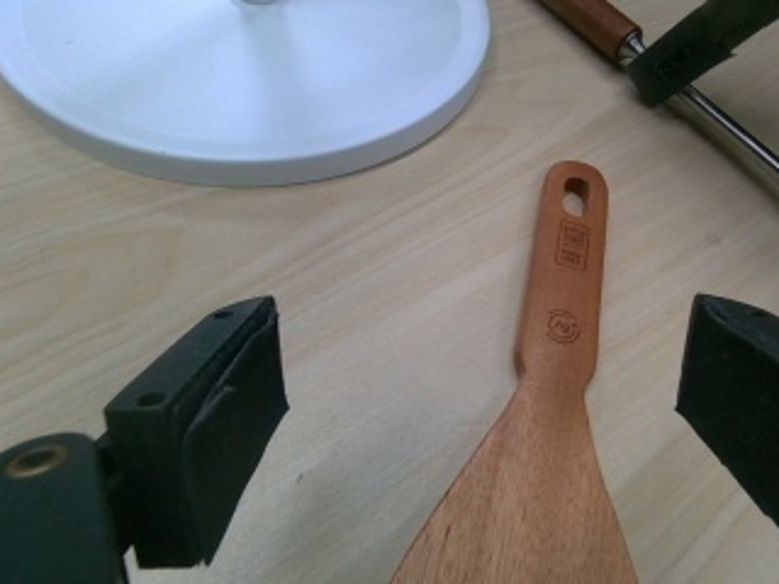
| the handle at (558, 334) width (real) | 1.0 inches |
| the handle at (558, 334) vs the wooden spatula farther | The handle |
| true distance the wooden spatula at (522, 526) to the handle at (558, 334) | 2.3 inches |
